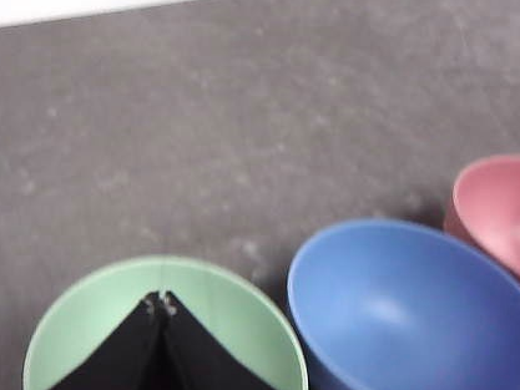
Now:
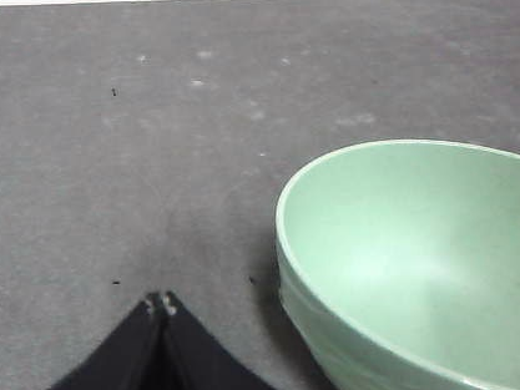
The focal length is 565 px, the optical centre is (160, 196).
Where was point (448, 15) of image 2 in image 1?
[191, 37]
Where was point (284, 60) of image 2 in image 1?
[51, 112]
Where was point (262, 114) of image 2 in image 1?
[33, 186]
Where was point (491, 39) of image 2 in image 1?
[225, 64]
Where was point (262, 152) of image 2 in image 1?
[34, 234]
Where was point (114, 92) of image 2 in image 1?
out of view
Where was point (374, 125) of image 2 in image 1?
[129, 184]
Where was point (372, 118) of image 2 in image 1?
[127, 177]
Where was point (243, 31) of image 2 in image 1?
[11, 76]
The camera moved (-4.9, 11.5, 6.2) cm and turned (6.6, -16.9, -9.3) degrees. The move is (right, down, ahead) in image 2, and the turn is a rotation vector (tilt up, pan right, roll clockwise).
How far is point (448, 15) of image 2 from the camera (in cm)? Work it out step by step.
In image 1: (191, 37)
Lens distortion: small
Without the rotation = (191, 37) rotated by (-6.6, 16.9, 9.3) degrees = (384, 118)
Shift in y = 118 - 15 = 103 px
Pixels from centre = 118 - 196 = -78 px
Depth = (focal length * move down - pixels from centre * move ahead) / shift = (565 * 11.5 - (-78) * 6.2) / 103 = (6497.5 - (-483.6)) / 103 = 6981.1 / 103 = 67.8 cm
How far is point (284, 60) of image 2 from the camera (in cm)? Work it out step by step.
In image 1: (51, 112)
Lens distortion: small
Without the rotation = (51, 112) rotated by (-6.6, 16.9, 9.3) degrees = (228, 176)
Shift in y = 176 - 60 = 116 px
Pixels from centre = 176 - 196 = -20 px
Depth = (focal length * move down - pixels from centre * move ahead) / shift = (565 * 11.5 - (-20) * 6.2) / 116 = (6497.5 - (-124)) / 116 = 6621.5 / 116 = 57.1 cm
